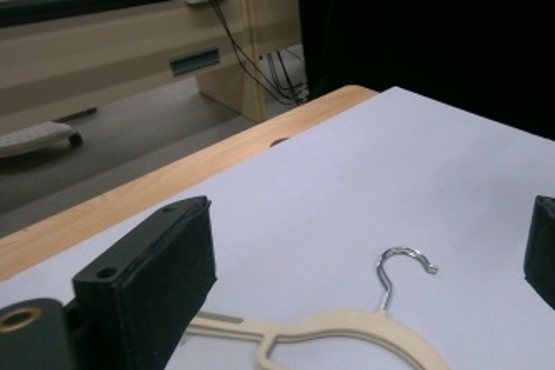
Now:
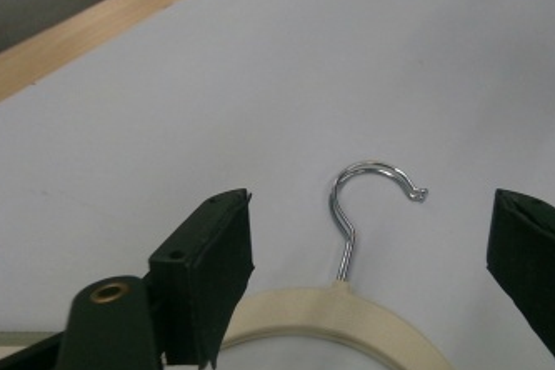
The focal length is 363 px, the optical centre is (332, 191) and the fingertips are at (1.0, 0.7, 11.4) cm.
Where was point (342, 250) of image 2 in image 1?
[383, 295]
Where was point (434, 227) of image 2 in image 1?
[441, 289]
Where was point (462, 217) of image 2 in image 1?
[461, 285]
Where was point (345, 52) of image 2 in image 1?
[392, 180]
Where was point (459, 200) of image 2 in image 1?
[459, 276]
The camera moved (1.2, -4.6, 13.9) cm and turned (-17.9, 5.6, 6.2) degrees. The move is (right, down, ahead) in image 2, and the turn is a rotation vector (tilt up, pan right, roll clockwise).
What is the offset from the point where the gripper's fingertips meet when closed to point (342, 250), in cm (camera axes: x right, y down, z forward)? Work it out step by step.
In image 1: (383, 295)
Lens distortion: small
Corrected for the turn = (383, 295) rotated by (17.9, -5.6, -6.2) degrees = (350, 175)
Shift in y = 175 - 250 = -75 px
Pixels from centre = 175 - 191 = -16 px
Depth = (focal length · move down - pixels from centre · move ahead) / shift = (363 · (-4.6) - (-16) · 13.9) / (-75) = (-1669.8 - (-222.4)) / (-75) = -1447.4 / (-75) = 19.3 cm
Right of the camera = (x - centre x) · depth / focal length = (342 - 332) · 19.3 / 363 = 0.5 cm
Down from the camera = (y - centre y) · depth / focal length = (250 - 191) · 19.3 / 363 = 3.1 cm
From the fingertips = (right, down, depth) - fingertips = (0.5, 3.1, 19.3) - (1.0, 0.7, 11.4) = (-0.5, 2.4, 7.9) cm
If I closed now, would that point be between the fingertips? no
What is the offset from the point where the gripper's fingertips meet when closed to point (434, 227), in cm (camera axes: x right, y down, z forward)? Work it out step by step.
In image 1: (441, 289)
Lens distortion: small
Corrected for the turn = (441, 289) rotated by (17.9, -5.6, -6.2) degrees = (404, 163)
Shift in y = 163 - 227 = -64 px
Pixels from centre = 163 - 191 = -28 px
Depth = (focal length · move down - pixels from centre · move ahead) / shift = (363 · (-4.6) - (-28) · 13.9) / (-64) = (-1669.8 - (-389.2)) / (-64) = -1280.6 / (-64) = 20.0 cm
Right of the camera = (x - centre x) · depth / focal length = (434 - 332) · 20.0 / 363 = 5.6 cm
Down from the camera = (y - centre y) · depth / focal length = (227 - 191) · 20.0 / 363 = 2.0 cm
From the fingertips = (right, down, depth) - fingertips = (5.6, 2.0, 20.0) - (1.0, 0.7, 11.4) = (4.6, 1.3, 8.6) cm
If I closed now, would that point be between the fingertips? no
